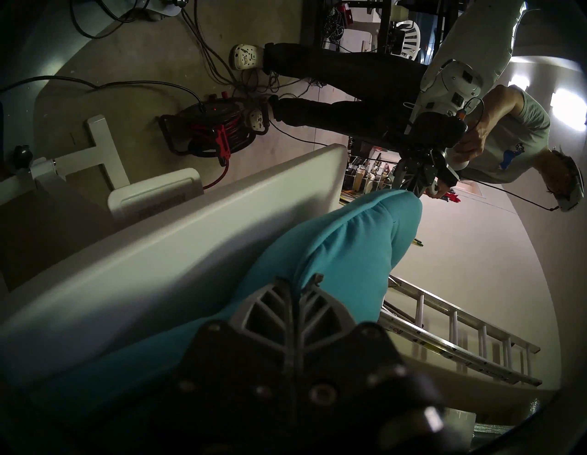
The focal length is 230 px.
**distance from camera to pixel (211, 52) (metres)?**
Somewhere near 0.891 m.

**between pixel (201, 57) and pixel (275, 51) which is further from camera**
Probably pixel (275, 51).

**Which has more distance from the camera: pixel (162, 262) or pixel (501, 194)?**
Pixel (501, 194) is further away.

